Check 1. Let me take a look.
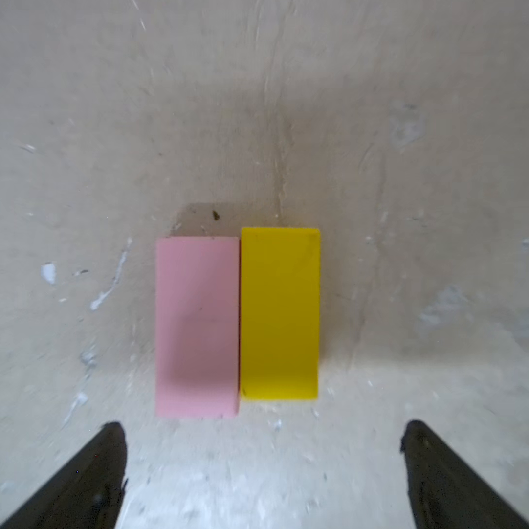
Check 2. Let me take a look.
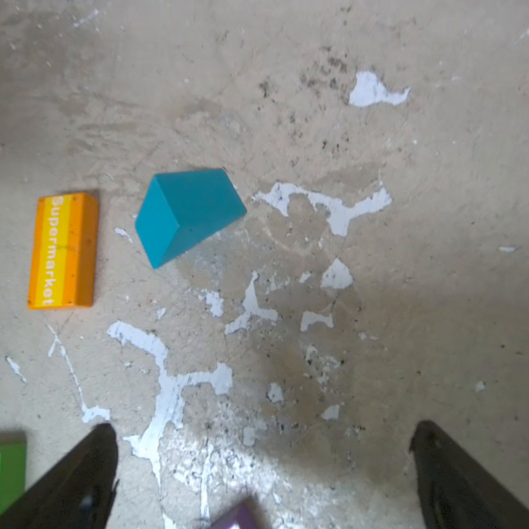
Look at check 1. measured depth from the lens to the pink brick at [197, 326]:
117 millimeters
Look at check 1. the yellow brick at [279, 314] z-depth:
118 millimeters
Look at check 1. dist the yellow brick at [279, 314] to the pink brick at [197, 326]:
29 millimeters
